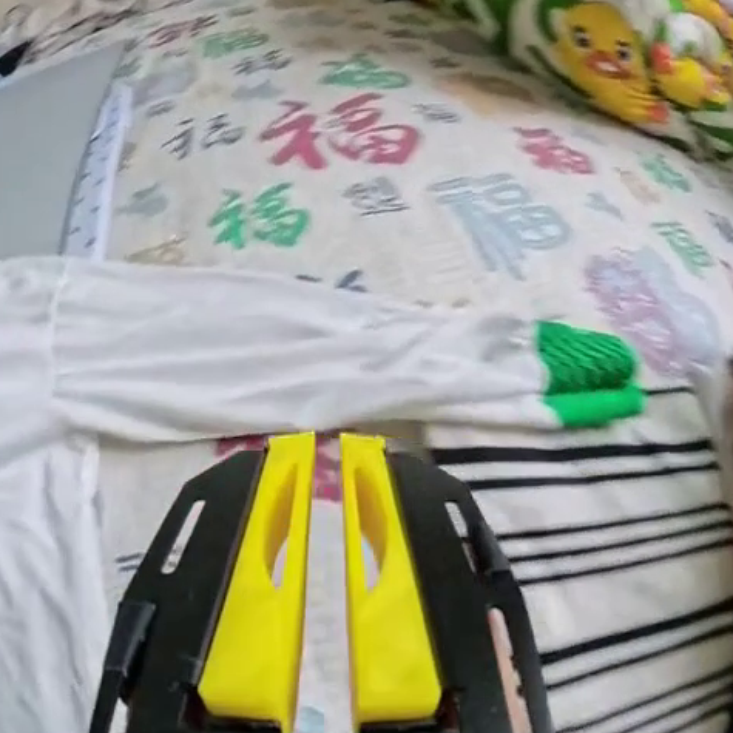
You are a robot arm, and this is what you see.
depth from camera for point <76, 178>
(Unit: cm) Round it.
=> approx. 55 centimeters
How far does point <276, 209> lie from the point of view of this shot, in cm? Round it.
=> approx. 51 centimeters
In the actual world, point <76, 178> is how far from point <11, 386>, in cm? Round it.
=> approx. 37 centimeters
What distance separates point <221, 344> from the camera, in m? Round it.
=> approx. 0.41 meters
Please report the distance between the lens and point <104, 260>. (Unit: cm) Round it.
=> approx. 47 centimeters
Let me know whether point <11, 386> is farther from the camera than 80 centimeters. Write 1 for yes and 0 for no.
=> 0
